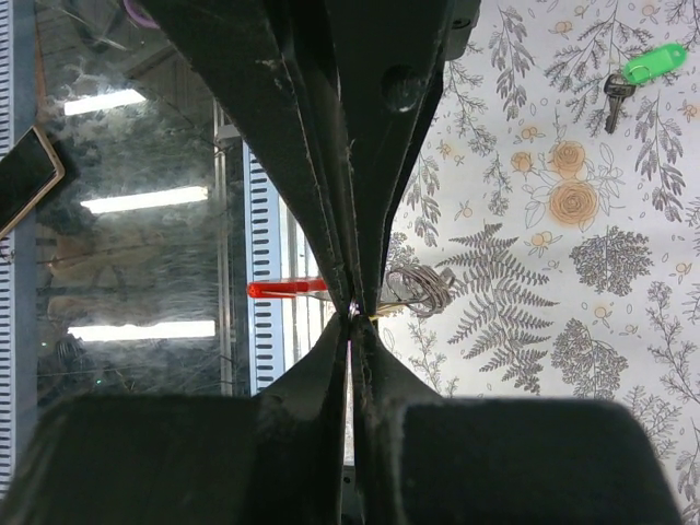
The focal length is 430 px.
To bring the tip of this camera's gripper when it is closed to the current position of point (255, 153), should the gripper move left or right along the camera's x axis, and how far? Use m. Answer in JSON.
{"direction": "left", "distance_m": 0.021}

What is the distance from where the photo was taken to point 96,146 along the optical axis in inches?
20.44

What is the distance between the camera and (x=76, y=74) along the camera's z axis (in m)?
0.532

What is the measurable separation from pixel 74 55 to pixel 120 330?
353 millimetres

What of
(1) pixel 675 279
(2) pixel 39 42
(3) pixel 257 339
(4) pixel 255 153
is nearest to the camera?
(4) pixel 255 153

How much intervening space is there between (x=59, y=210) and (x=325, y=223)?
0.558 meters

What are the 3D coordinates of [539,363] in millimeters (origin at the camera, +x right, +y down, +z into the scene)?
(165, 85, 378)

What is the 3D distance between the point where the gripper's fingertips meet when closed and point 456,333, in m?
0.270

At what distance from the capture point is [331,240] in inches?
4.44

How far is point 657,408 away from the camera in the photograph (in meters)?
0.353

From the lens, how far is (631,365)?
35.9cm

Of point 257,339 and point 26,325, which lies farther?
point 26,325

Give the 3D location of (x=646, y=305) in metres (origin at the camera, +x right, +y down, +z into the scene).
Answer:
(0.247, 0.032, 0.358)

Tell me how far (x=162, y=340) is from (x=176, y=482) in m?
0.501

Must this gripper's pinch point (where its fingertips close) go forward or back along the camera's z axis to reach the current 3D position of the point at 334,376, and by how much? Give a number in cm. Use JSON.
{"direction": "back", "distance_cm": 5.9}

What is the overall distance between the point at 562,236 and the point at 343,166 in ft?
1.100

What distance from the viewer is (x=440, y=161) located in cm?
40.8

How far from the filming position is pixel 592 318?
36.8 cm

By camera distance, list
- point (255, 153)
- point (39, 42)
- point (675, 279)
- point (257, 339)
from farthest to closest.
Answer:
point (39, 42) → point (257, 339) → point (675, 279) → point (255, 153)

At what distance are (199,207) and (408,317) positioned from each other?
26.0 cm

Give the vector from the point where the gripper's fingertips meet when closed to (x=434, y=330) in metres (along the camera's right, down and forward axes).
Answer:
(0.077, 0.041, 0.254)

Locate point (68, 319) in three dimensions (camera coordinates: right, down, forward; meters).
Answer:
(-0.351, 0.064, 0.520)

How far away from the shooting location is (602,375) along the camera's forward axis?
36.4 centimetres

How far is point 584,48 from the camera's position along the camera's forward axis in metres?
0.378

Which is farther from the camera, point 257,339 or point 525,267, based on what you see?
point 257,339

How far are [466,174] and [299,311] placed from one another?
0.212m

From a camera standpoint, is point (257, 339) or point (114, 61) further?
point (114, 61)
